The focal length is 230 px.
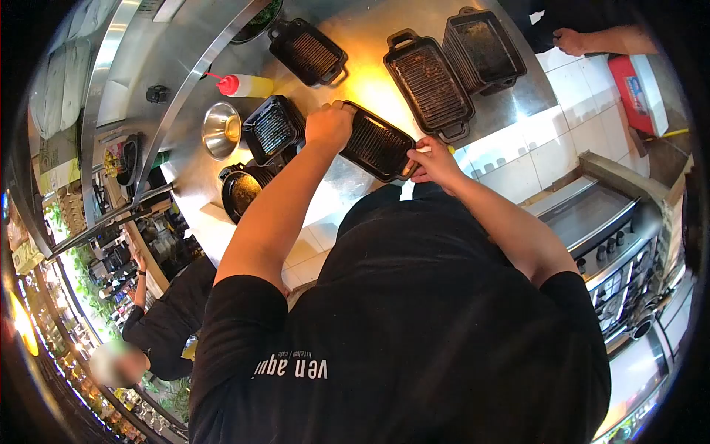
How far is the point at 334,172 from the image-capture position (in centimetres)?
62.4

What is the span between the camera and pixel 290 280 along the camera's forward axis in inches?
70.25

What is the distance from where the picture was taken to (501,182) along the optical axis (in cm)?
115.0

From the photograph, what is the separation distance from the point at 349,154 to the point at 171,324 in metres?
1.31

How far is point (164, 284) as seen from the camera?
1122 mm

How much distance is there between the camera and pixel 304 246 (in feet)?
5.39

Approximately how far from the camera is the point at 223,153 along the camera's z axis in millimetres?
627

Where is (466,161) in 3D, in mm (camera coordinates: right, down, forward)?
(654, -367, 1166)

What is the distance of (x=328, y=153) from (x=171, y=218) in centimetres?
191.1

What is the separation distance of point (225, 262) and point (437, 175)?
42.0 centimetres

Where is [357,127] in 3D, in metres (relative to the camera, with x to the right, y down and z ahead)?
(0.012, -0.256, 0.561)

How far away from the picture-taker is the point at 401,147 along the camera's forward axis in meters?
0.54

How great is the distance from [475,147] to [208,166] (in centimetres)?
136.0

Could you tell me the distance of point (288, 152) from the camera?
53.9 cm

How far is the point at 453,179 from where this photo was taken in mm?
420

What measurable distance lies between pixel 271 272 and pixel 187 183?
33.33 inches

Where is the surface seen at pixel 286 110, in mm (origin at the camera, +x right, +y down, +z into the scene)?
(-176, -305, 533)
